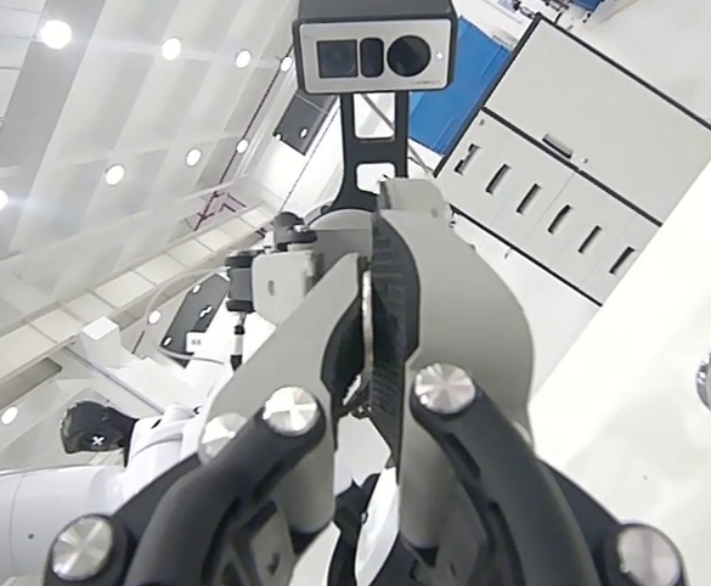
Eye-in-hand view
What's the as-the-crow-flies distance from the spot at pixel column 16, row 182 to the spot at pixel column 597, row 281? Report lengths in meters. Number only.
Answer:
4.146
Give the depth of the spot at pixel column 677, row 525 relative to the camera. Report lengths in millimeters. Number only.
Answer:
325
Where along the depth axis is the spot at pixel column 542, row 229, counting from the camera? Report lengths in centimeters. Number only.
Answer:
227.7
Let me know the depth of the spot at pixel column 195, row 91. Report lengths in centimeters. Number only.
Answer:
552.2
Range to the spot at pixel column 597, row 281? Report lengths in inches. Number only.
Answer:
89.7
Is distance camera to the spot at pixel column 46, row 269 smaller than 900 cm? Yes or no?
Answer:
yes
